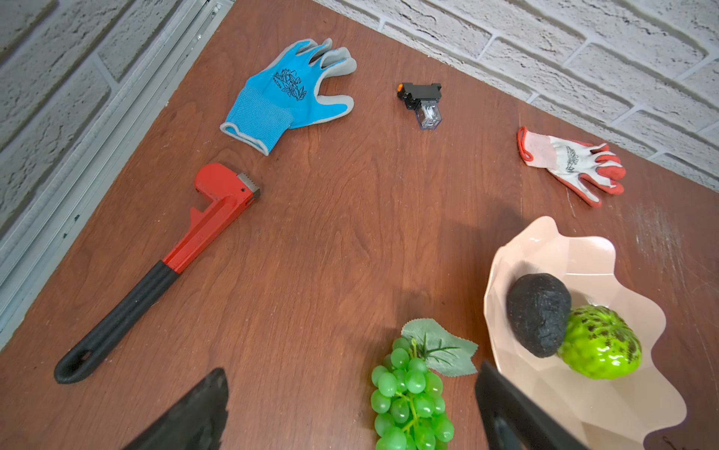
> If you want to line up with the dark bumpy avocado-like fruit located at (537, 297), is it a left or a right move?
right
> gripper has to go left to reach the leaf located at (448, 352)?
no
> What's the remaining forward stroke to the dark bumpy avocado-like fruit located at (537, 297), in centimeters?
16.4 cm
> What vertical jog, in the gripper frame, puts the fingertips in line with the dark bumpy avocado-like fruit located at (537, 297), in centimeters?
down 10.8 cm
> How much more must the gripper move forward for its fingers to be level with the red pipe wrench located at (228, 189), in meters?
0.203 m
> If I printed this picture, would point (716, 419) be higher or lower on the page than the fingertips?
lower
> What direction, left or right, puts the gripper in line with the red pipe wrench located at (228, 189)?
left
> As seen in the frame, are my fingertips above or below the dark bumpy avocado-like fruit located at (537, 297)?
below
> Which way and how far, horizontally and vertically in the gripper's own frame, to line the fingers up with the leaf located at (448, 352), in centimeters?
right 9.5 cm and down 13.2 cm
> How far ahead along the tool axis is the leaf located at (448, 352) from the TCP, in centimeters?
11.4 cm
